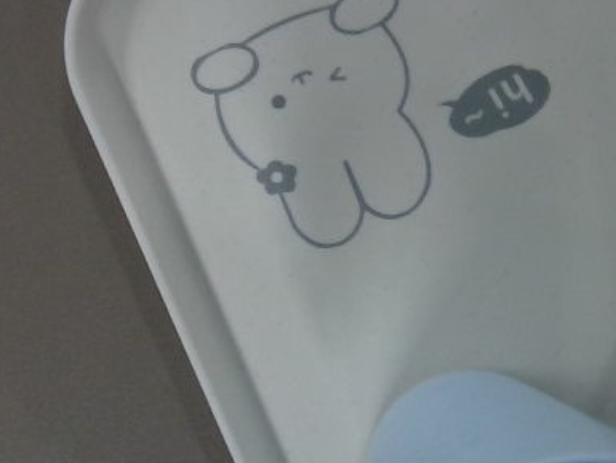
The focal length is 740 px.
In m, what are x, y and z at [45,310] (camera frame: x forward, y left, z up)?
(0.210, 0.075, -0.022)

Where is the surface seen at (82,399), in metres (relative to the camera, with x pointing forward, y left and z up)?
(0.213, 0.065, -0.048)

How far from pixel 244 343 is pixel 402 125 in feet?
0.24

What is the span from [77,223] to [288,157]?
62 mm

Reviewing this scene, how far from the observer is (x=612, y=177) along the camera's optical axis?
0.680 feet

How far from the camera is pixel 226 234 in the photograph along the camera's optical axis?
206 millimetres

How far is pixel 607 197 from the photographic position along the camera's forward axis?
208 millimetres

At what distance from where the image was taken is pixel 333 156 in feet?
0.67

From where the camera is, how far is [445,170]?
8.10 inches

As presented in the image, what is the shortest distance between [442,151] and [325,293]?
51mm

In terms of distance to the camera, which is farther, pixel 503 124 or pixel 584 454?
pixel 503 124

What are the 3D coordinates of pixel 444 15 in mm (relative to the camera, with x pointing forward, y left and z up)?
(201, -37, 58)

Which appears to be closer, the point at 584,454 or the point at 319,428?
the point at 584,454

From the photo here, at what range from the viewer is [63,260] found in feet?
0.68

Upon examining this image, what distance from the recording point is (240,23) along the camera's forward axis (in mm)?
199

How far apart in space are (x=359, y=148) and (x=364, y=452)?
0.282 feet

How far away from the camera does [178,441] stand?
21.6cm

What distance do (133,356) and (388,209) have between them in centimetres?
8.3

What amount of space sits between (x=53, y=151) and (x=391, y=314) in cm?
10.5

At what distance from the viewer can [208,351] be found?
20.6 centimetres

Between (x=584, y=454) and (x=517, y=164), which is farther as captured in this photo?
(x=517, y=164)
